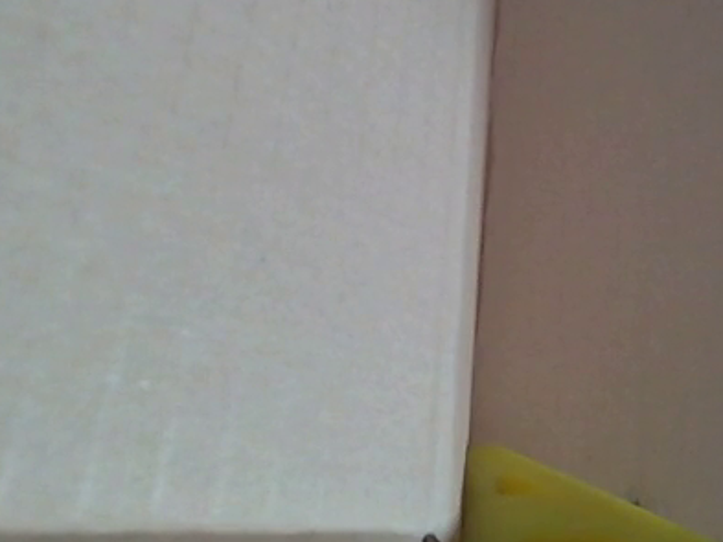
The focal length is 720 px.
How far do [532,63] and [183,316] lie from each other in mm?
72

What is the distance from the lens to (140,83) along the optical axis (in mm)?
64

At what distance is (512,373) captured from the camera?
98 millimetres

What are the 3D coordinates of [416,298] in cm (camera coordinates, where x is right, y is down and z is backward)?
(0.7, 0.3, -8.7)

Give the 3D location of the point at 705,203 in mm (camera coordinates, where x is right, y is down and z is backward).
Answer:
(50, -10, -99)

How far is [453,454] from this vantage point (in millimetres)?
88

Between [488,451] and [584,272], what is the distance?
0.096ft

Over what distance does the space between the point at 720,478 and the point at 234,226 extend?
0.229 ft

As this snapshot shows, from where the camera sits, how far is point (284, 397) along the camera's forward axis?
0.071m

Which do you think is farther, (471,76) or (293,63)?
(471,76)

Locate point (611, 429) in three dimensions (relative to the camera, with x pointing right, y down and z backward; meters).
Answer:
(0.034, 0.021, -0.094)

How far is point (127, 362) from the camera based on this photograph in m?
0.061

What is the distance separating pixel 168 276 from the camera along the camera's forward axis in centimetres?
6.4

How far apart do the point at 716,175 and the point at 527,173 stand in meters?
0.028

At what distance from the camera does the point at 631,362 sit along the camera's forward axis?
0.312 ft

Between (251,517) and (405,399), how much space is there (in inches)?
0.91

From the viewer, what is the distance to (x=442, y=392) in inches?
3.47

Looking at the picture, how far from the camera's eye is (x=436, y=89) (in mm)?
95

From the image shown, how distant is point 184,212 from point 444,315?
0.038m

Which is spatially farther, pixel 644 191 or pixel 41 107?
pixel 644 191

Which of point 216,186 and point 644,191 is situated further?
point 644,191
